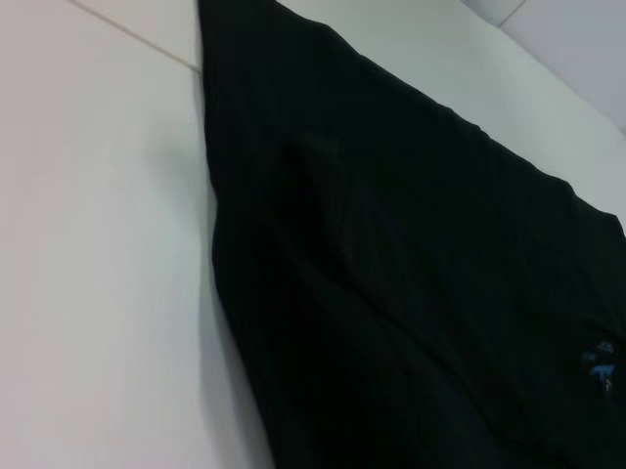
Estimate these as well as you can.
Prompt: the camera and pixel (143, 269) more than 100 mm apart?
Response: yes

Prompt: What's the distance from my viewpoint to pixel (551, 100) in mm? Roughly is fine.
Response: about 865 mm

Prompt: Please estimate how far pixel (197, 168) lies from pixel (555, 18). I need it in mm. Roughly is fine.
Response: about 859 mm

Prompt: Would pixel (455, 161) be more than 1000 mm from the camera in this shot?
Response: no

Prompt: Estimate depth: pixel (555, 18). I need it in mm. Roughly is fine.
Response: about 936 mm

